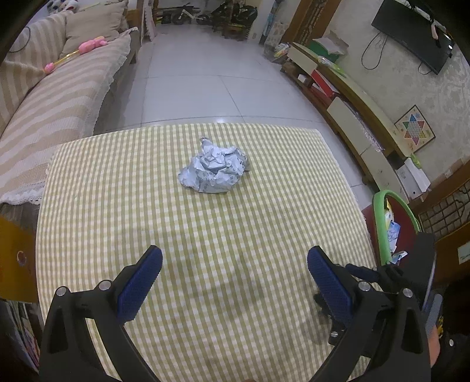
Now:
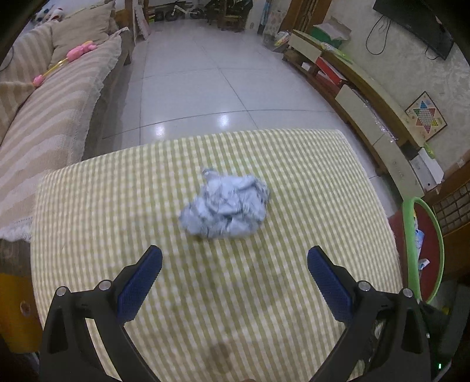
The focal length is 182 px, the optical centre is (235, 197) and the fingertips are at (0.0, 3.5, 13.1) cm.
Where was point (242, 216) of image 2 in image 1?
[225, 169]
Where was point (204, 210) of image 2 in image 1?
[199, 164]
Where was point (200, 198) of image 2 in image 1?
[196, 158]
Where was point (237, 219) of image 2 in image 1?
[222, 171]
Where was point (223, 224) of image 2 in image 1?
[211, 176]
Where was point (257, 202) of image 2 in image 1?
[237, 162]
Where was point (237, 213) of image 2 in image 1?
[222, 168]
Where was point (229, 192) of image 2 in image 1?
[218, 153]
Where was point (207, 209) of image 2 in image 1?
[201, 164]
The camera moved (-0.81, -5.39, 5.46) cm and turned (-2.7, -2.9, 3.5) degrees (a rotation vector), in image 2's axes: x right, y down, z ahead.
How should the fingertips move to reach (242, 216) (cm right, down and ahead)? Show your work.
Match in image 1: (225, 169)
Lens distortion: small
Corrected for the turn = (225, 169) rotated by (2.7, 2.9, -3.5) degrees = (232, 161)
Parallax in y = 161 - 216 = -55 px
Pixels from centre = 161 - 197 = -36 px
Depth = (focal length * move down - pixels from centre * move ahead) / parallax = (182 * (-5.39) - (-36) * 5.46) / (-55) = (-980.98 - (-196.56)) / (-55) = -784.42 / (-55) = 14.3 cm
Right of the camera = (x - centre x) * depth / focal length = (242 - 235) * 14.3 / 182 = 0.6 cm
Down from the camera = (y - centre y) * depth / focal length = (216 - 197) * 14.3 / 182 = 1.5 cm
From the fingertips = (right, down, depth) - fingertips = (0.6, 1.5, 14.3) - (0.0, 3.5, 13.1) = (0.6, -2.0, 1.2) cm
Between the fingers? no
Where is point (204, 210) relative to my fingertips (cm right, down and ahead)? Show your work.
Match in image 1: (199, 164)
Lens distortion: small
Corrected for the turn = (199, 164) rotated by (2.7, 2.9, -3.5) degrees = (206, 157)
Parallax in y = 157 - 210 = -53 px
Pixels from centre = 157 - 197 = -40 px
Depth = (focal length * move down - pixels from centre * move ahead) / parallax = (182 * (-5.39) - (-40) * 5.46) / (-53) = (-980.98 - (-218.4)) / (-53) = -762.58 / (-53) = 14.4 cm
Right of the camera = (x - centre x) * depth / focal length = (204 - 235) * 14.4 / 182 = -2.5 cm
Down from the camera = (y - centre y) * depth / focal length = (210 - 197) * 14.4 / 182 = 1.0 cm
From the fingertips = (right, down, depth) - fingertips = (-2.5, 1.0, 14.4) - (0.0, 3.5, 13.1) = (-2.5, -2.5, 1.3) cm
Between the fingers? no
